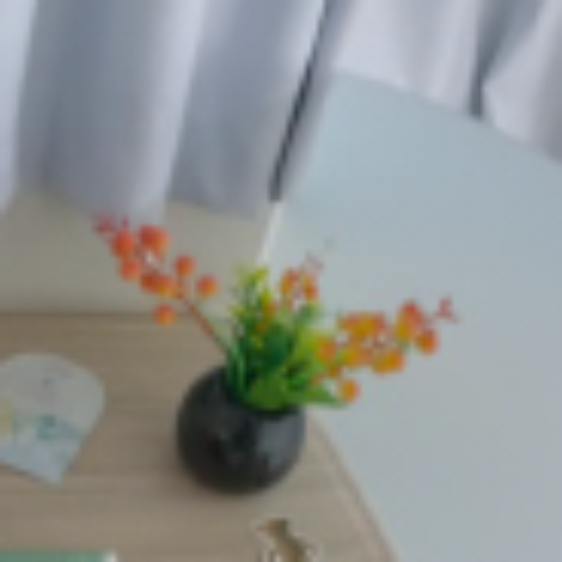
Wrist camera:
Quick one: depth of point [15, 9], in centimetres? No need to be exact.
I'd estimate 30 cm.

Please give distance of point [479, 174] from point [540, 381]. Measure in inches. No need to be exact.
It's about 6 in.

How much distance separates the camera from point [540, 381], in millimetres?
Depth: 308 mm.

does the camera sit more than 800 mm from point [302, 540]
nope

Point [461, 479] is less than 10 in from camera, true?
nope

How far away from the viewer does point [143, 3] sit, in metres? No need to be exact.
The camera is 0.35 m from point [143, 3].

